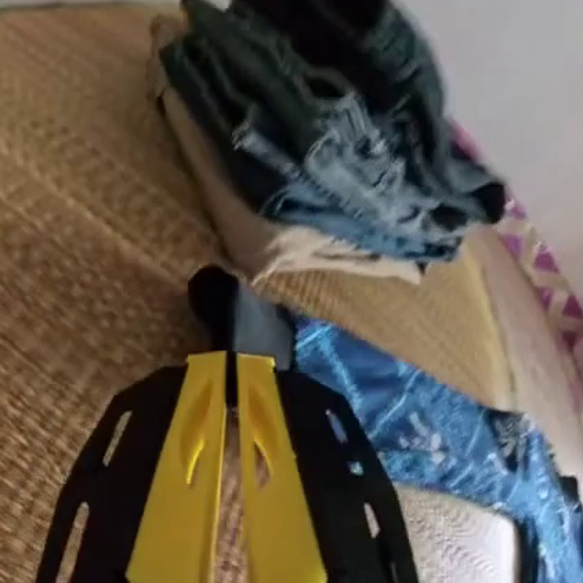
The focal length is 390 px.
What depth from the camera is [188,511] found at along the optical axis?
0.067 metres

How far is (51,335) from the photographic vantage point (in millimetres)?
175

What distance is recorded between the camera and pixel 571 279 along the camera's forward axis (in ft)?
6.771

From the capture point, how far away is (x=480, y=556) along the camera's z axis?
1.103 ft

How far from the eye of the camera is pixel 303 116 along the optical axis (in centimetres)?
27.3

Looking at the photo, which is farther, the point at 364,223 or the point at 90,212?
the point at 364,223

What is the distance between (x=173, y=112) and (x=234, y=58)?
0.264 feet

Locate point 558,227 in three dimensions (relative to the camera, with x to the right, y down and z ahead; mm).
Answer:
(1496, -400, 1921)

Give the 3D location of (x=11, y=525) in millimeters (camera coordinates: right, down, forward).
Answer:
(-112, 92, 110)

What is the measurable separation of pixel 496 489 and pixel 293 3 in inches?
20.66

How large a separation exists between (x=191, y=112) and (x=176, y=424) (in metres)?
0.321

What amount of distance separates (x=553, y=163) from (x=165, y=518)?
228.8 cm

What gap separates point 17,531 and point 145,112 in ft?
1.226

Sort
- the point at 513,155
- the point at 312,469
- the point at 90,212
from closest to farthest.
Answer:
the point at 312,469 → the point at 90,212 → the point at 513,155

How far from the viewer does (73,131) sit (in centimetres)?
27.6

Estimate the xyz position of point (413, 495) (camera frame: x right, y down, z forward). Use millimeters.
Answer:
(115, 176, 310)

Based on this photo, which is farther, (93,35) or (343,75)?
(93,35)

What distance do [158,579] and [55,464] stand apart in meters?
0.123

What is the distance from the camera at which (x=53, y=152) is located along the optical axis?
9.80 inches

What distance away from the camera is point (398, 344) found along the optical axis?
0.427 metres

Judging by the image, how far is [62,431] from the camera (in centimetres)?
15.1

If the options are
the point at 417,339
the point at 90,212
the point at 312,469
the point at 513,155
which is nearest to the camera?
the point at 312,469

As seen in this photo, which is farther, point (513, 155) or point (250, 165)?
point (513, 155)
